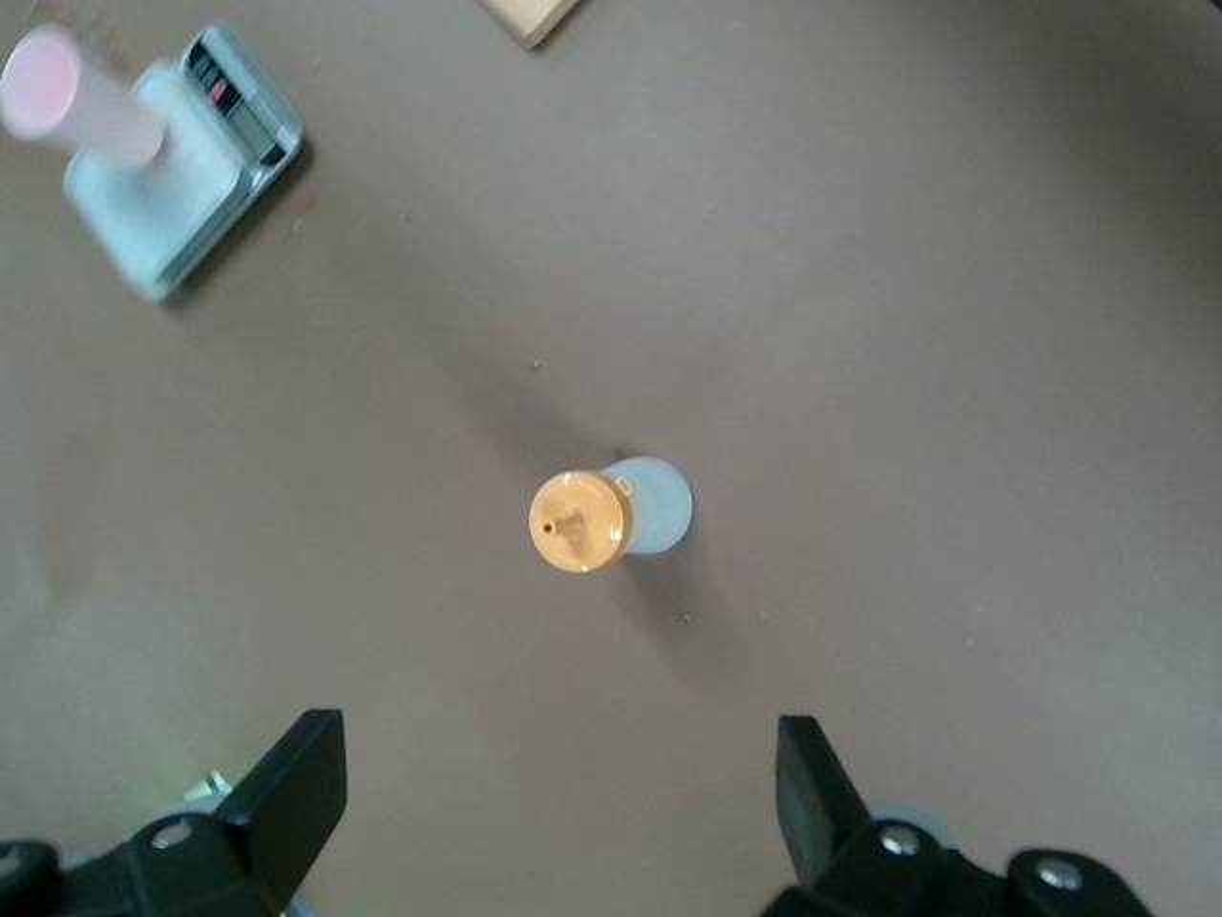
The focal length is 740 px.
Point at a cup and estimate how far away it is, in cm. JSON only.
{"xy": [65, 100], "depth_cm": 53.3}
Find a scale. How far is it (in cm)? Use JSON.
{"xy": [159, 218], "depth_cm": 62.2}
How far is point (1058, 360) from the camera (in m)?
0.470
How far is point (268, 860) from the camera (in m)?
0.117
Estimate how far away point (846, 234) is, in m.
0.505
